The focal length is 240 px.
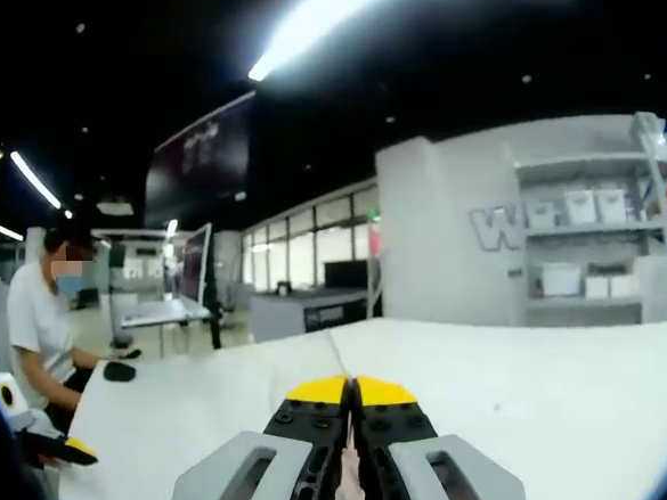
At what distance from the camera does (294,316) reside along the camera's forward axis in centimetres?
226.2

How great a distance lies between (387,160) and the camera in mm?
2986

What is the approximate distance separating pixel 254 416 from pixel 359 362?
32.7 centimetres

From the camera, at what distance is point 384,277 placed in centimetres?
288.9

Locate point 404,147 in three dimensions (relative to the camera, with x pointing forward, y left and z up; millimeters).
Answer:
(2842, -897, 1343)

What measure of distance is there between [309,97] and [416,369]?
8.988 ft

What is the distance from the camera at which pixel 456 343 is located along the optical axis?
0.65 m

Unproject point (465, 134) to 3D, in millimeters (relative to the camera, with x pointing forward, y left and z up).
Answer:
(2304, -1526, 1388)

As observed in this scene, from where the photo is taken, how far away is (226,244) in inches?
219.59

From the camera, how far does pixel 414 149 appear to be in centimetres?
274.0

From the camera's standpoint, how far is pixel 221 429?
0.26 metres

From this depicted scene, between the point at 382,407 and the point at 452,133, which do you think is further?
the point at 452,133

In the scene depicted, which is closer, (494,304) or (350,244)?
(494,304)

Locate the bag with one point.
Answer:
[350,483]

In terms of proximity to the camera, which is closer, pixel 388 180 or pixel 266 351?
pixel 266 351

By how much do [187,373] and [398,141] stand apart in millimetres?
3230

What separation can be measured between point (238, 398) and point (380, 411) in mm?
426

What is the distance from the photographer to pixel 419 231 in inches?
105.07
